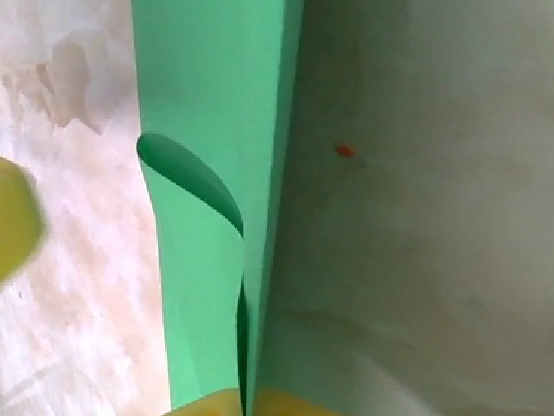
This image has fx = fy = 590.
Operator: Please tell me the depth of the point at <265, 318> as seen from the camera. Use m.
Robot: Maybe 0.125m.
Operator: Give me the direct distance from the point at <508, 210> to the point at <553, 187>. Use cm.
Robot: Just about 0.7cm.
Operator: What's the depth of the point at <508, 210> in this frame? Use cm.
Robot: Depth: 8.0cm.
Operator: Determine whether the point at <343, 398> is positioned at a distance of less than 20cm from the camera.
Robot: yes
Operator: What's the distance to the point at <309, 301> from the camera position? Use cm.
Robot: Estimated at 11.4cm.
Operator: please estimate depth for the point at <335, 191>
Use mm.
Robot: That's 102mm.
